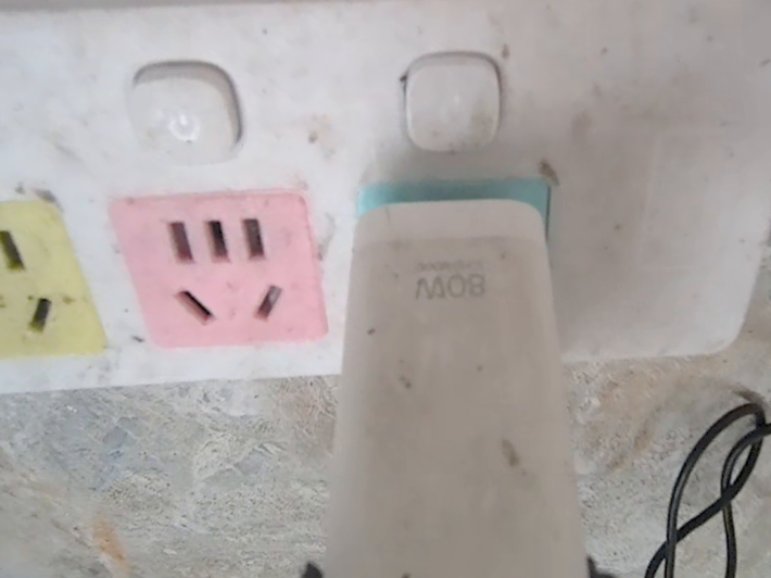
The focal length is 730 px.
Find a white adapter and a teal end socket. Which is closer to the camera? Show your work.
White adapter: at (452, 516), depth ~ 8.6 cm
Teal end socket: at (459, 190), depth ~ 12.4 cm
Compare the depths: 8.6 < 12.4
Closer to the camera: white adapter
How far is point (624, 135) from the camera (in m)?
0.122
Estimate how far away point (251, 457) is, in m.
0.212
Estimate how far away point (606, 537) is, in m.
0.248
